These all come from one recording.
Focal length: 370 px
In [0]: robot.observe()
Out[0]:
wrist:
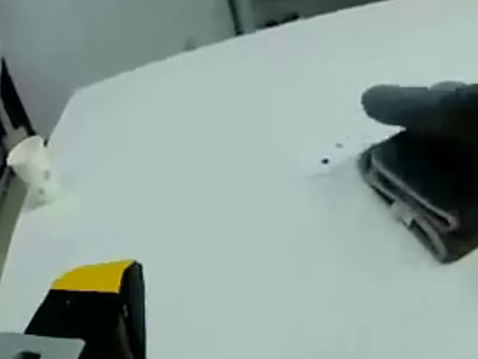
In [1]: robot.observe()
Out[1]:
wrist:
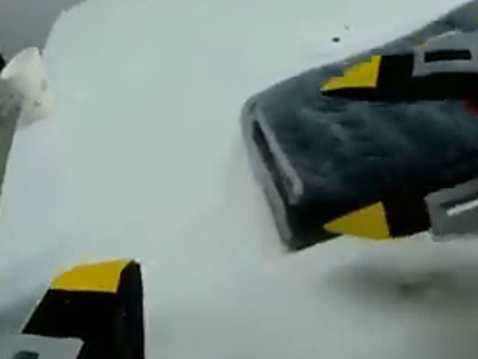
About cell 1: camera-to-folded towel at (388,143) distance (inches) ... 10.3
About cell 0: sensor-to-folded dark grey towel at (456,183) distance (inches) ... 12.5
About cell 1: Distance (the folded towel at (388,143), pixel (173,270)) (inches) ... 7.7
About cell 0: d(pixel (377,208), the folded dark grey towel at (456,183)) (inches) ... 3.3
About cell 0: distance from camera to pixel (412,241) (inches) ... 12.5
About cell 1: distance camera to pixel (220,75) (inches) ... 17.1
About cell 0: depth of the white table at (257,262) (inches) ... 14.1
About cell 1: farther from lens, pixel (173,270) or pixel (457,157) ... pixel (173,270)
